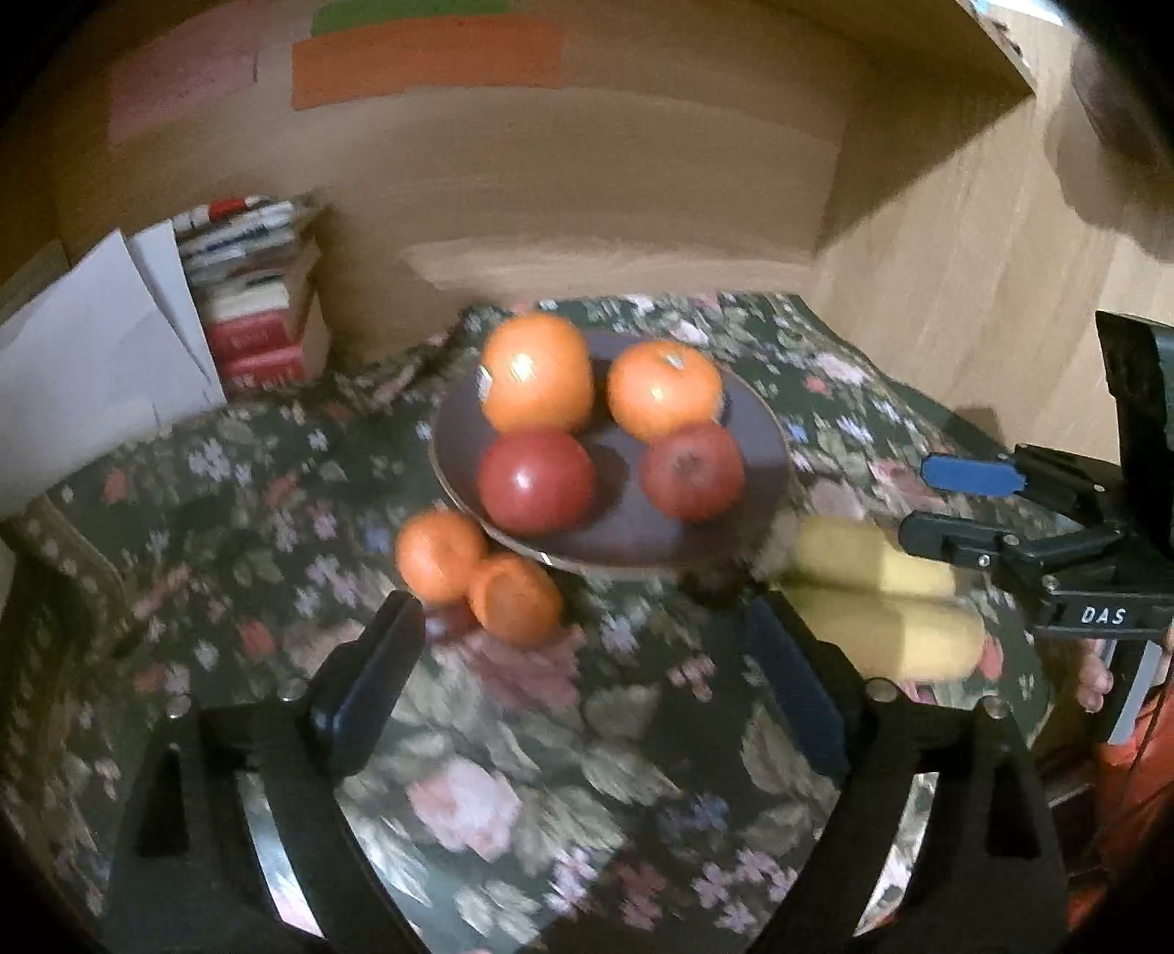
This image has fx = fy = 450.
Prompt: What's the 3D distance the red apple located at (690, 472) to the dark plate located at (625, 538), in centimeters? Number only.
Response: 4.2

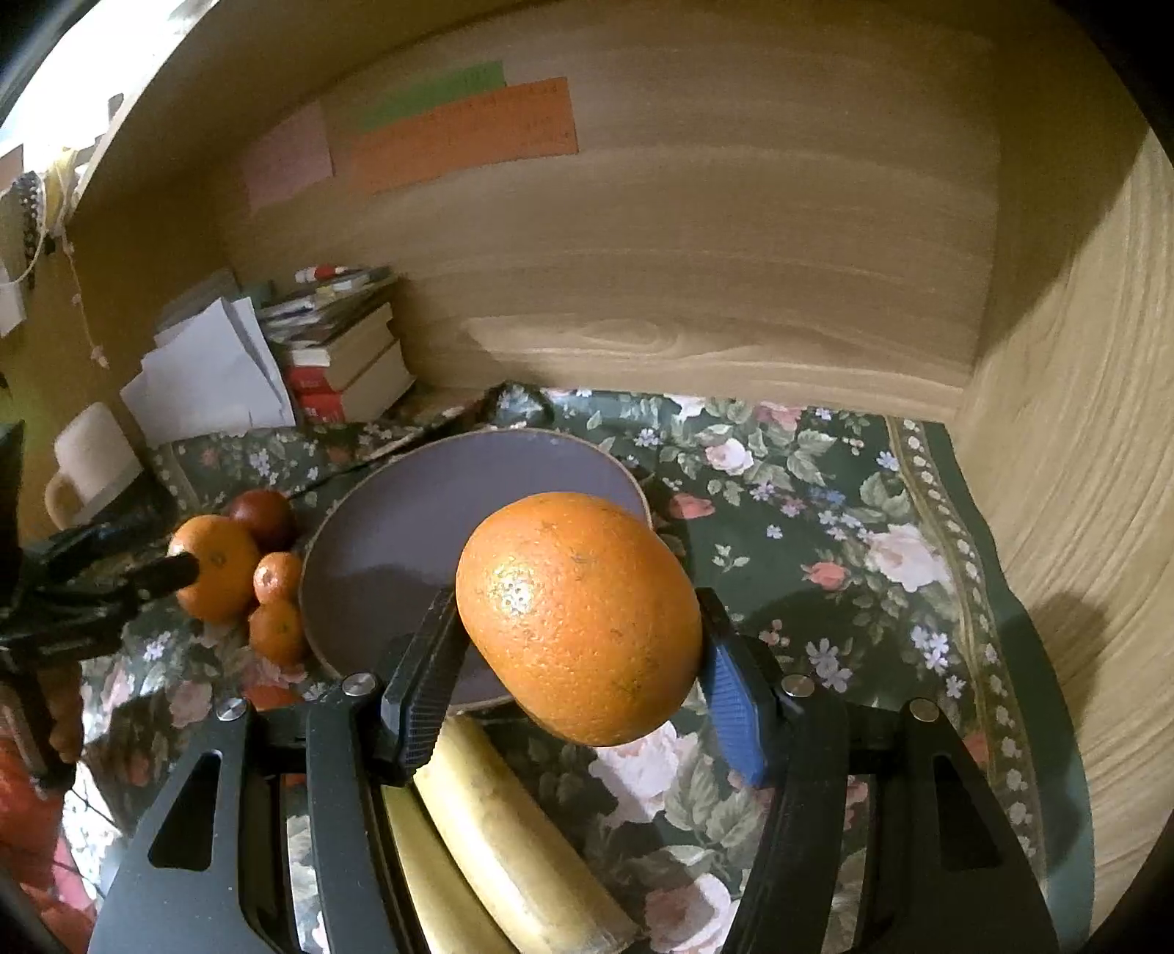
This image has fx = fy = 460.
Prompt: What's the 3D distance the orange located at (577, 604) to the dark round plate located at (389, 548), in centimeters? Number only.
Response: 20.4

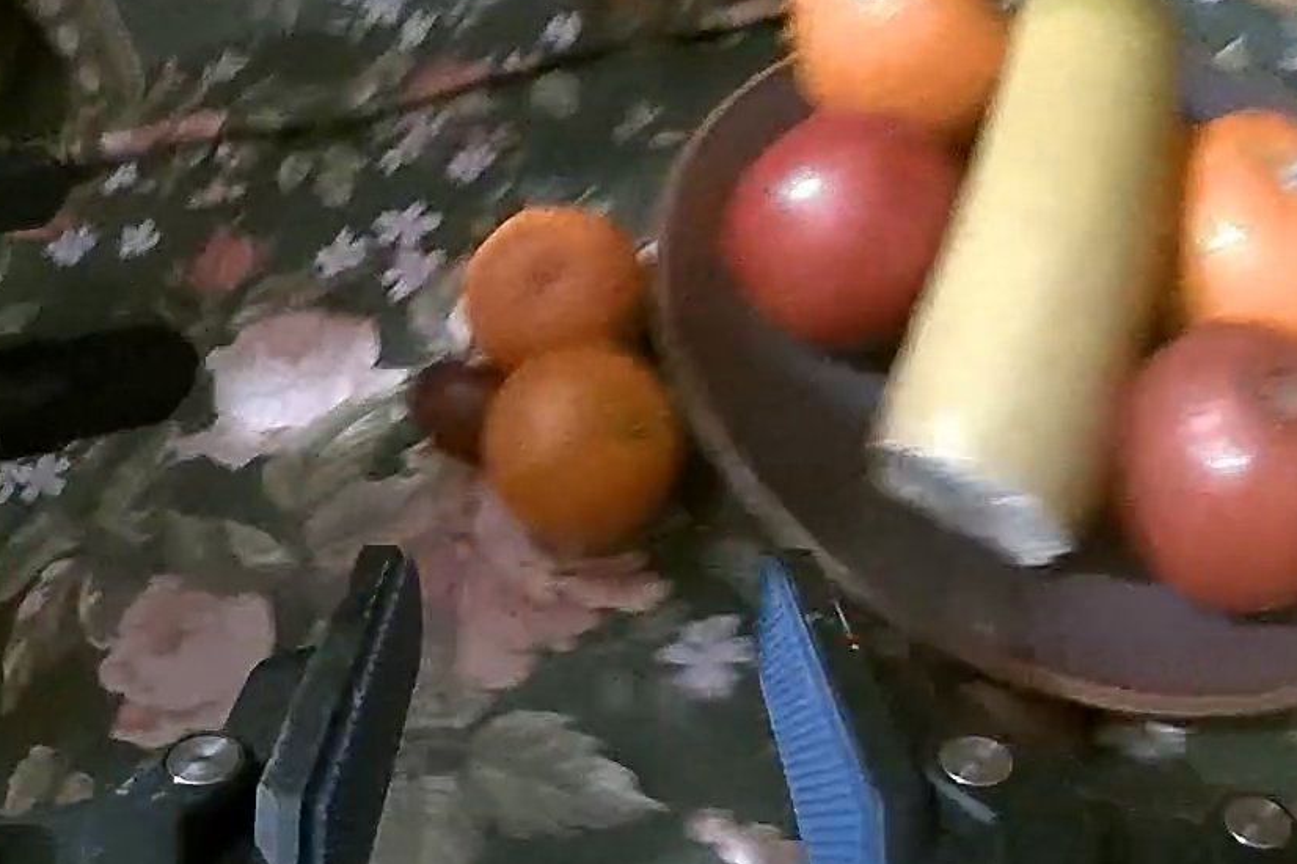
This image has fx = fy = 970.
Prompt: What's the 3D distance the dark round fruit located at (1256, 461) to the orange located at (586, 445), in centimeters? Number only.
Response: 10.4

